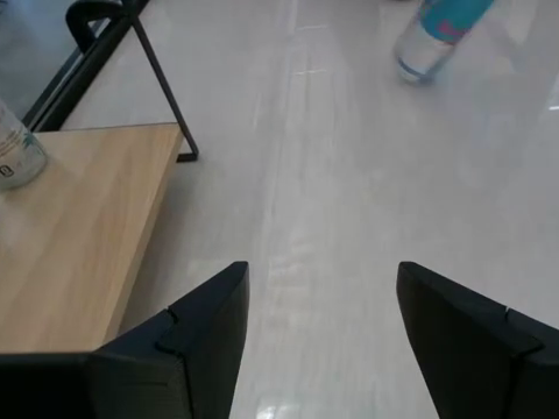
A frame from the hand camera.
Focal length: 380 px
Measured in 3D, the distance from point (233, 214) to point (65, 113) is 31.0 centimeters.
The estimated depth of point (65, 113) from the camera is 50.0 centimeters.
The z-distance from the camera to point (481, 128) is 36.6 centimeters.
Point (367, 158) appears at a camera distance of 36.6 centimeters.
